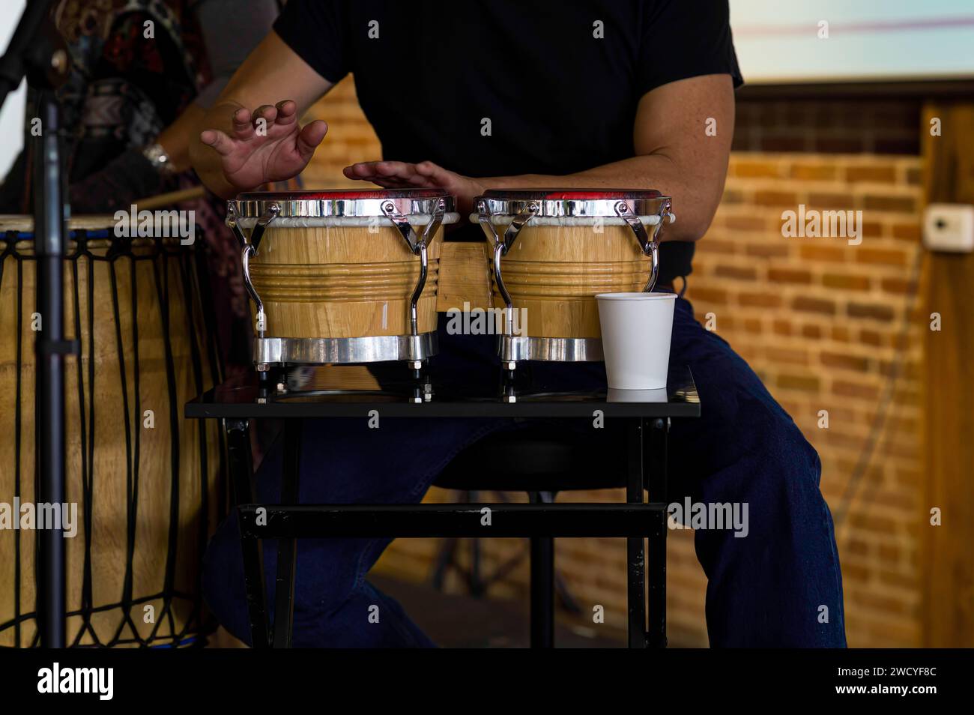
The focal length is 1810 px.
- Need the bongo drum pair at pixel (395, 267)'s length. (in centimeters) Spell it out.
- Forty-one centimetres
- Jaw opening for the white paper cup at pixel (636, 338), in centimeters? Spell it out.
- Six centimetres
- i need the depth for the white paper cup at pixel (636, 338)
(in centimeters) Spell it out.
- One hundred seventy-four centimetres
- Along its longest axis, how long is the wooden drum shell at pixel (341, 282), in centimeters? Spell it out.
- Eighteen centimetres
